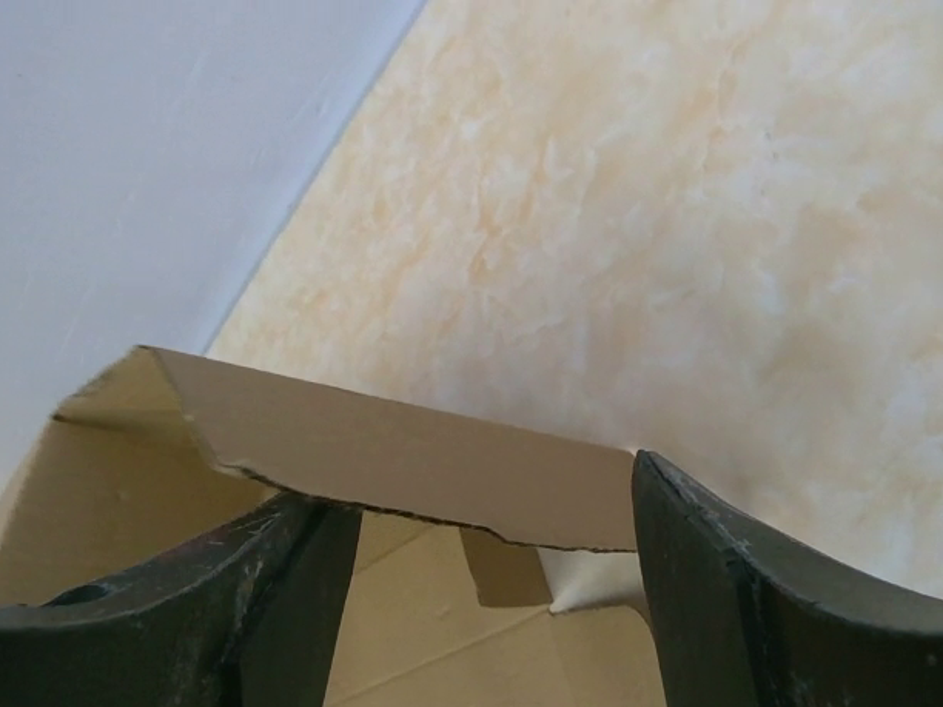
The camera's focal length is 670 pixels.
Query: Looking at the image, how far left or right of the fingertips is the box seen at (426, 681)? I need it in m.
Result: 0.039 m to the left
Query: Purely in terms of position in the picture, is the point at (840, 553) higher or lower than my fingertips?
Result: lower
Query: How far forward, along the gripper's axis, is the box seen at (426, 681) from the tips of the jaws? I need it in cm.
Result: approx. 1.4 cm
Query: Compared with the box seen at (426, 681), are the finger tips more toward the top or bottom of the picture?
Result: top
